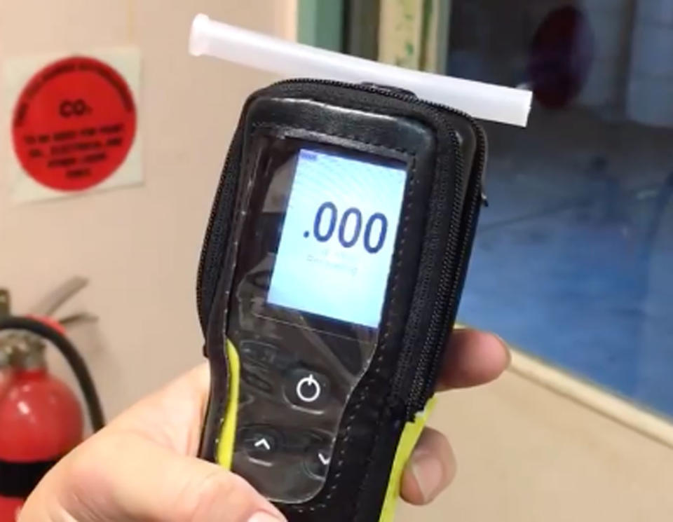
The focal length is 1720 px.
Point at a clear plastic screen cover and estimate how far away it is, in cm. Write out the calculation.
Pixel: (308, 303)
Endpoints: (275, 499), (334, 149)
Span in pixels = √((334 − 275)² + (499 − 149)²) = 355 px
True span ≈ 10.5 cm
Depth = focal length × true span ÷ span in pixels = 1720 × 10.5 ÷ 355 = 50.9 cm
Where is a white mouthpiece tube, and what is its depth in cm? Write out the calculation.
Pixel: (355, 71)
Endpoints: (192, 34), (528, 110)
Span in pixels = √((528 − 192)² + (110 − 34)²) = 344 px
True span ≈ 10.6 cm
Depth = focal length × true span ÷ span in pixels = 1720 × 10.6 ÷ 344 = 53.0 cm
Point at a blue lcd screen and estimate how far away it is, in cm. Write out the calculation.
Pixel: (338, 237)
Endpoints: (323, 316), (352, 159)
Span in pixels = √((352 − 323)² + (316 − 159)²) = 160 px
True span ≈ 4.7 cm
Depth = focal length × true span ÷ span in pixels = 1720 × 4.7 ÷ 160 = 50.5 cm
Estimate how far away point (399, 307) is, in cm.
49.8
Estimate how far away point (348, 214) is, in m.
0.51
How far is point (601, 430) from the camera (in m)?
0.73
